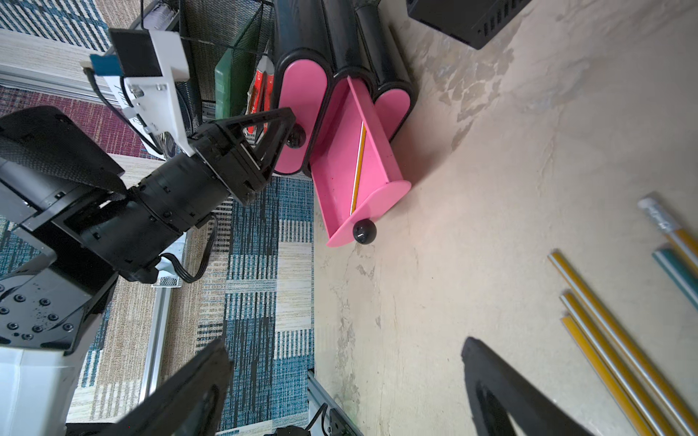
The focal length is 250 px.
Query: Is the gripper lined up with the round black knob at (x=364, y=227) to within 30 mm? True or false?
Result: false
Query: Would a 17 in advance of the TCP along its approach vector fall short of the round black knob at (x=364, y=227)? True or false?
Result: false
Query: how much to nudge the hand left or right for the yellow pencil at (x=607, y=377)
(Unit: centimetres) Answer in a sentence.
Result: The lateral move that lines the hand up with the yellow pencil at (x=607, y=377) is 16 cm right.
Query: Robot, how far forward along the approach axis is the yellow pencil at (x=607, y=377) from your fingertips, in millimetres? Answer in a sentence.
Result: Depth-wise, along the approach, the yellow pencil at (x=607, y=377) lies in front of the fingers by 30 mm.
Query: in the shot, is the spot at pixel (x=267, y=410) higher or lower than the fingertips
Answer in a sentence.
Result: The spot at pixel (x=267, y=410) is lower in the shot.
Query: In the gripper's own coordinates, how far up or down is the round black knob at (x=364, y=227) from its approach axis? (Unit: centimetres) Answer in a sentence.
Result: The TCP, moving up or down in the gripper frame to center on the round black knob at (x=364, y=227), needs to go 6 cm down.
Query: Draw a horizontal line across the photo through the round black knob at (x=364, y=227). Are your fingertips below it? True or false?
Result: True.
